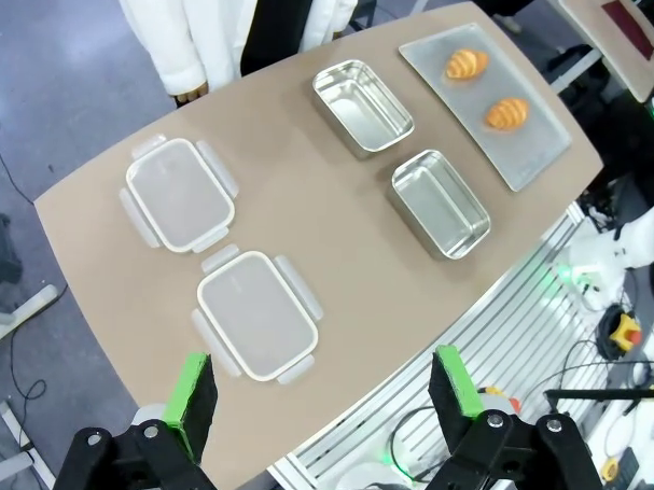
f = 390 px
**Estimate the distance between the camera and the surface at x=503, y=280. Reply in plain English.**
Seen from the camera, the surface at x=503, y=280 lies at a depth of 86.7 centimetres.

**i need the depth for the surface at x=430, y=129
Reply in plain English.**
Measured from the camera, the surface at x=430, y=129 is 75.5 centimetres away.

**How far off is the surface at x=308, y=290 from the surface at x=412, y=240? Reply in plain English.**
The vector from the surface at x=412, y=240 to the surface at x=308, y=290 has a length of 20.6 centimetres.

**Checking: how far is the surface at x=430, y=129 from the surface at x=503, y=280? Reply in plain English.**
The surface at x=430, y=129 and the surface at x=503, y=280 are 39.8 centimetres apart.

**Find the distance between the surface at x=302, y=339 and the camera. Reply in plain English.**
The camera sees the surface at x=302, y=339 at a depth of 59.7 centimetres.

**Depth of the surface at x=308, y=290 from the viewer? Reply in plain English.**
Looking through the camera, the surface at x=308, y=290 is about 61.9 centimetres away.

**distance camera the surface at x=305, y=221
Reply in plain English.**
The surface at x=305, y=221 is at a depth of 64.8 centimetres.

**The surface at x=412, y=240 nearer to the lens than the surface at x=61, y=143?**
yep

